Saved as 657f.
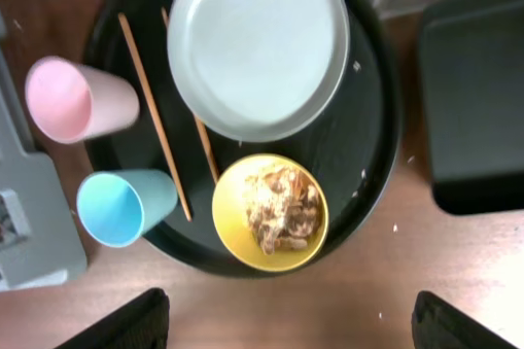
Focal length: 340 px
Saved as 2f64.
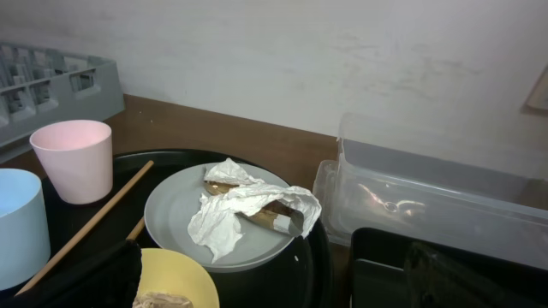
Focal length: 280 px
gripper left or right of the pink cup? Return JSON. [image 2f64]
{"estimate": "right"}

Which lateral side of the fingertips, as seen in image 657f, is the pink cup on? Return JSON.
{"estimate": "left"}

